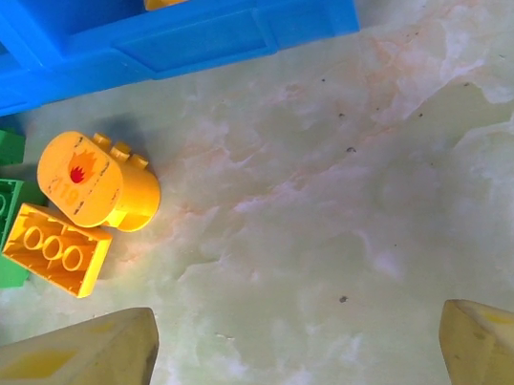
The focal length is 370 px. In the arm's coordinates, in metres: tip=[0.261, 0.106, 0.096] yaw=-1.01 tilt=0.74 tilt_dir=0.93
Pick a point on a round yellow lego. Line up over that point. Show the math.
Round yellow lego: at (97, 182)
Going straight down, the gripper lands at: (355, 298)
Offset right in the image ≈ -0.122 m
Offset up in the image ≈ 0.058 m
Image right, in the arm's axes = (cos(yaw), sin(yaw)) = (cos(-1.01), sin(-1.01)) = (0.532, -0.847)
Image up, in the arm's axes = (-sin(yaw), cos(yaw)) = (0.847, 0.532)
Move = offset right * image right + offset up * image up = -0.122 * (0.532, -0.847) + 0.058 * (0.847, 0.532) = (-0.016, 0.134) m
New position = tip + move = (0.261, 0.106) + (-0.016, 0.134) = (0.245, 0.240) m
Length of the move = sqrt((-0.016)^2 + 0.134^2) = 0.135 m
Lined up to begin with (within 0.02 m)? 0.135 >= 0.02, so no
